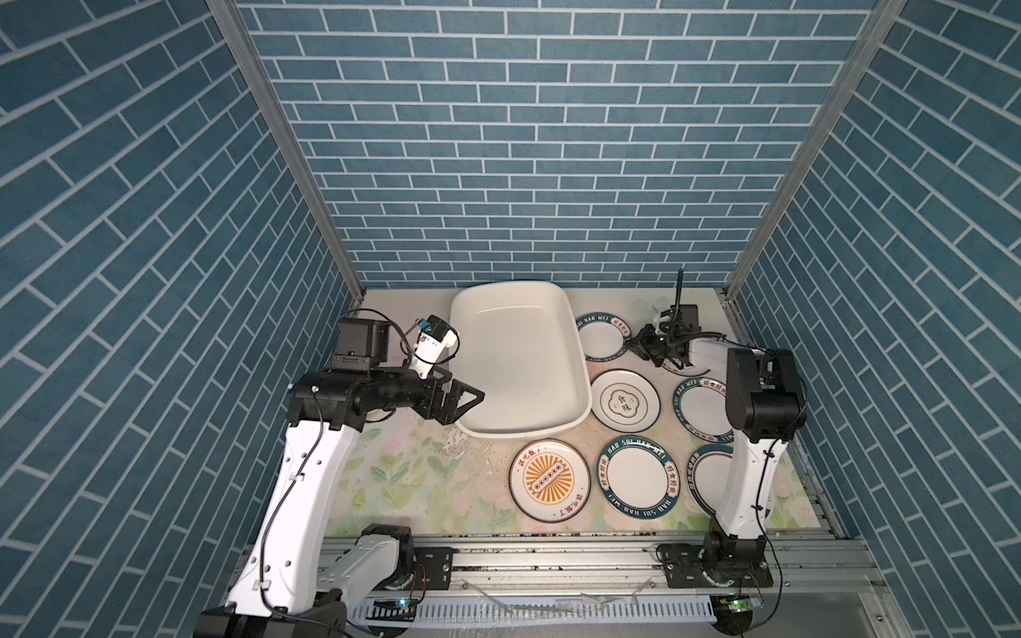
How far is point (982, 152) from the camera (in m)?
0.58
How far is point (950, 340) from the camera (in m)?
0.62
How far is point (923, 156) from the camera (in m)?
0.66
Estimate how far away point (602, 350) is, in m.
1.08
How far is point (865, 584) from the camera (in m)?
0.75
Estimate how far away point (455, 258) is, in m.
1.18
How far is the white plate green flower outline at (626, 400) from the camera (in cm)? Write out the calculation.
Actual size ≈ 17.8 cm
Endpoints: (590, 400), (661, 400)
Size in the image = 661 - 590 = 71 px
Focal length ≈ 390 px
Depth = focal length × actual size / size in the image = 390 × 17.8 / 71 = 97.8 cm
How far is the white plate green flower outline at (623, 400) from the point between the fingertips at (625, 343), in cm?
16.3
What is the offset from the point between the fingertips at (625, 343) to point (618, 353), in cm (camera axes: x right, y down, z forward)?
-2.4, 2.6, -2.2
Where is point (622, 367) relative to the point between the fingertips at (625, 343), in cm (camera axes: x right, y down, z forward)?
-1.1, 6.3, -1.4
